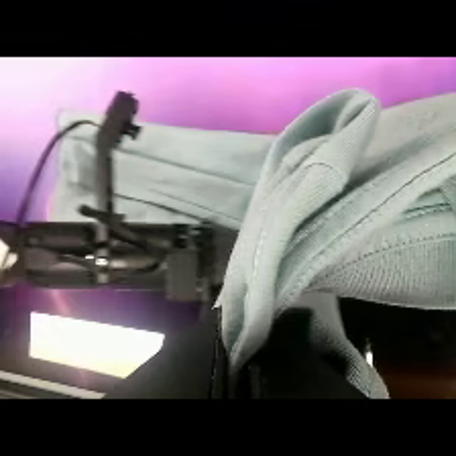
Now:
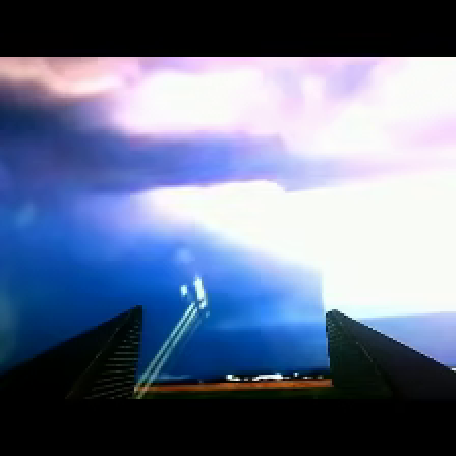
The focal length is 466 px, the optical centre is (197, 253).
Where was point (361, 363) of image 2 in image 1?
on the gripper
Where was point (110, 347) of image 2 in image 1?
on the gripper
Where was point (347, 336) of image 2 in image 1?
on the gripper
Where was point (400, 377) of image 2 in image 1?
on the gripper
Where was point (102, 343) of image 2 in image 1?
on the gripper
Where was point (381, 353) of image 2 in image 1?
on the gripper
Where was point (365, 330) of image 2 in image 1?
on the gripper
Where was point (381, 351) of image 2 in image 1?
on the gripper
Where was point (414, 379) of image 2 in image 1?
on the gripper
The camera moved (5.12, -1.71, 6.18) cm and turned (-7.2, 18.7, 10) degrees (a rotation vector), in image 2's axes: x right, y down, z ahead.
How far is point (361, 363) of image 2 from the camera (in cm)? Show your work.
In image 1: it moves with the camera, so can't triangulate
Depth by eye: about 13.5 cm
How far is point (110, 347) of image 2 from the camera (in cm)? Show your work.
In image 1: it moves with the camera, so can't triangulate
Depth by eye: about 13.6 cm
